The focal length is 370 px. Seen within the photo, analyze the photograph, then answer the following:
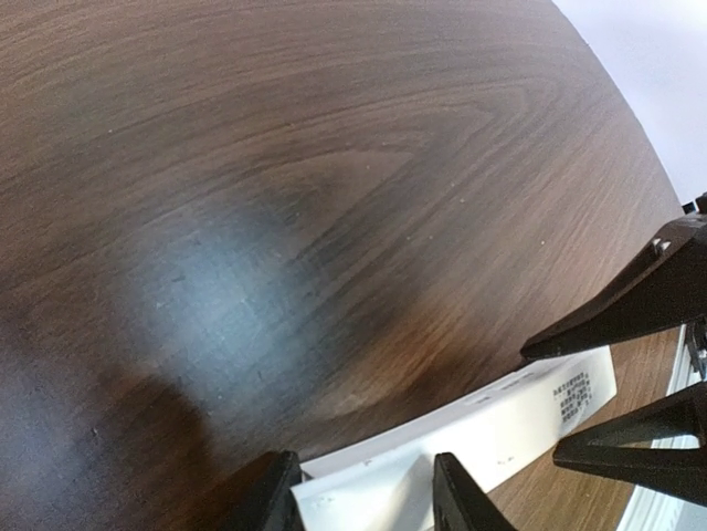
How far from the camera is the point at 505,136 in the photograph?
199 millimetres

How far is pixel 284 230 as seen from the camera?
122 mm

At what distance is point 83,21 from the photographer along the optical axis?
10.1 cm

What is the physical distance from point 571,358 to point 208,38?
202mm

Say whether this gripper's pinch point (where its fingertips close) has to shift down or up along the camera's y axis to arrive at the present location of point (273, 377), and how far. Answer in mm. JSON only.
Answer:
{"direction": "up", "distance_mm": 22}

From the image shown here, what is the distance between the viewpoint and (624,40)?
14.55 inches

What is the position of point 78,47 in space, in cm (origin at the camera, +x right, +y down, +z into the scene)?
(-11.4, -9.2, 9.9)

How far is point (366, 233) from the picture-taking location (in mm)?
137

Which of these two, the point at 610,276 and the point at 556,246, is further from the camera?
the point at 610,276

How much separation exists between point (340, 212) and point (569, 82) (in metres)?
0.313

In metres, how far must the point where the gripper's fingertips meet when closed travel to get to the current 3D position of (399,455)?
0.010

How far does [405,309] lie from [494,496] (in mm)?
91

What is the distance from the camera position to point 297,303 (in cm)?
11.8

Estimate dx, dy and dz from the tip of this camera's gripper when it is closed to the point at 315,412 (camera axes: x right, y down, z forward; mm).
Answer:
(-16, -11, 18)

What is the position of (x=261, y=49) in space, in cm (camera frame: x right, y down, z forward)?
(-4.4, -9.9, 13.7)

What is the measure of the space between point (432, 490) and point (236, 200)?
108 mm

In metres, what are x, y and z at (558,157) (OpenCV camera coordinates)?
(0.137, -0.083, 0.227)

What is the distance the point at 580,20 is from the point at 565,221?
436mm

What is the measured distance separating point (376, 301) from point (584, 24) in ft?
1.840

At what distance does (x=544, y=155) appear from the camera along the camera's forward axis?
0.217 metres

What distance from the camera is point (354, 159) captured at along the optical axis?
14.3 cm

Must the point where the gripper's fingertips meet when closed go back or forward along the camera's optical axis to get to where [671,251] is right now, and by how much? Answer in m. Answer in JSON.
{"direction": "back", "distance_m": 0.018}

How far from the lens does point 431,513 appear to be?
0.295 ft

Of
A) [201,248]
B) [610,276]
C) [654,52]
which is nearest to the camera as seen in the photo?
[201,248]

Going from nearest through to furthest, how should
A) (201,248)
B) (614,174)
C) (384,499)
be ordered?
1. (384,499)
2. (201,248)
3. (614,174)

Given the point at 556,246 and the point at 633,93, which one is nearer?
the point at 556,246

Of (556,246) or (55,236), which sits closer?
(55,236)
